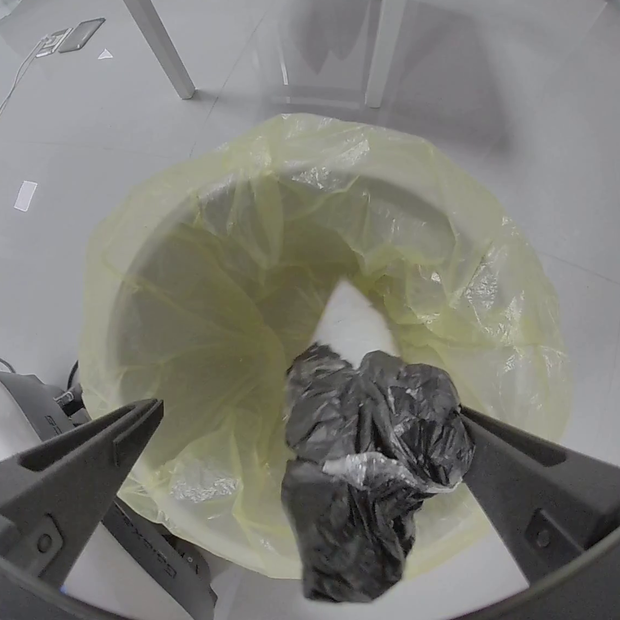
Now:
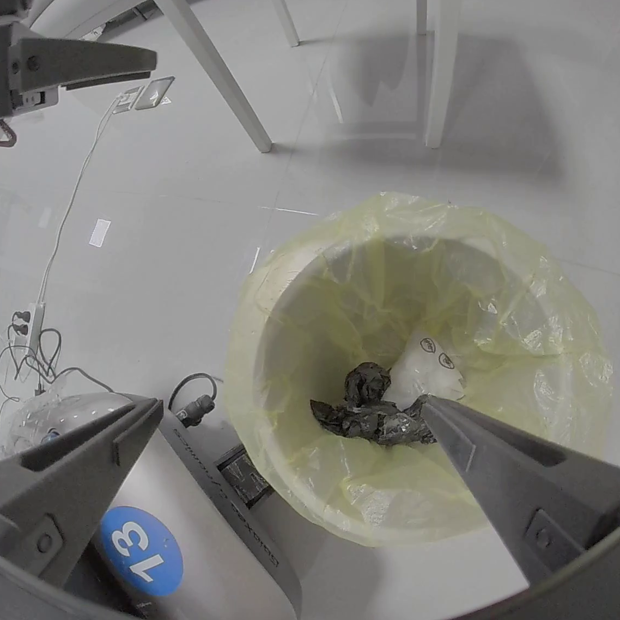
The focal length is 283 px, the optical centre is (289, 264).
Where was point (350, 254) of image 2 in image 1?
[235, 194]
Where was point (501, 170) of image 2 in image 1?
[445, 139]
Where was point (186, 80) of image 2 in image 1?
[117, 25]
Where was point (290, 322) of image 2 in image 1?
[151, 287]
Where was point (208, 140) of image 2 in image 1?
[128, 86]
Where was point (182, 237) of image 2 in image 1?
[86, 193]
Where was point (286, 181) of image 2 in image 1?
[205, 132]
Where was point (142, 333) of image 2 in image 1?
[40, 302]
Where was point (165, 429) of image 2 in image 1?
[33, 418]
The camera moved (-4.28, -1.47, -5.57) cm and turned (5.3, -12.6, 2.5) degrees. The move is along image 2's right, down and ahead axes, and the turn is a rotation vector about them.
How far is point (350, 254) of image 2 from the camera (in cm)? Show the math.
Same point in image 1: (235, 194)
Lens distortion: small
With the camera's turn undone = (235, 194) rotated by (-5.3, 12.6, -2.5) degrees = (296, 223)
Parallax in x = 296 − 350 = -54 px
Pixels from centre = 296 − 289 = 7 px
Depth = (focal length × move right − pixels from centre × move ahead) ÷ parallax = (283 × (-4.28) − 7 × (-5.57)) ÷ (-54) = (-1211.24 − (-38.99)) ÷ (-54) = -1172.25 ÷ (-54) = 21.7 cm
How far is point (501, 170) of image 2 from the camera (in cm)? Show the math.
Same point in image 1: (445, 139)
Lens distortion: too large to triangulate
Depth ≈ 40.3 cm
